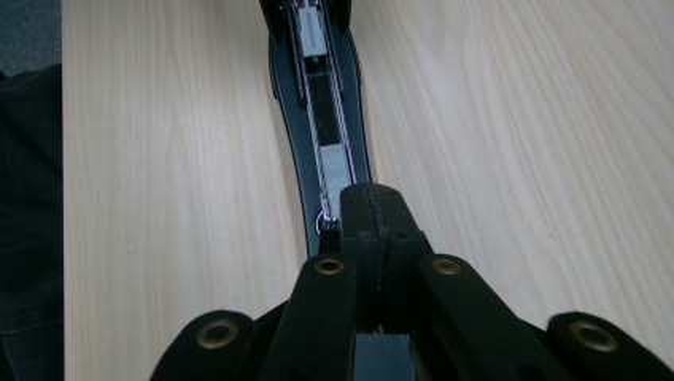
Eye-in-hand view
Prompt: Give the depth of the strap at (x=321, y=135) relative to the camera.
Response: 171 mm, roughly.

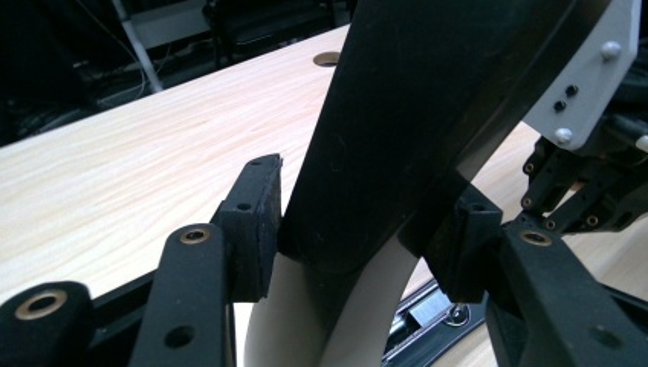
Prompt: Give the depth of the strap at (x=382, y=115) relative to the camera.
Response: 67 mm, roughly.

